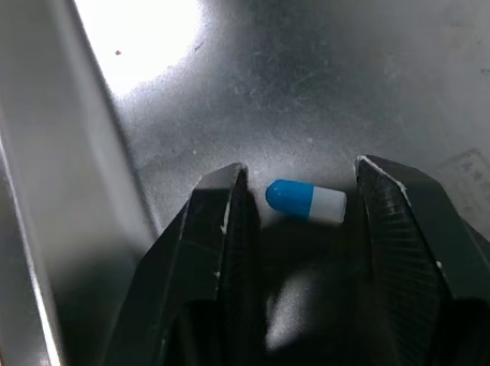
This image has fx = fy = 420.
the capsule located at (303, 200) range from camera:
10.2 cm
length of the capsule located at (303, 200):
2.0 cm
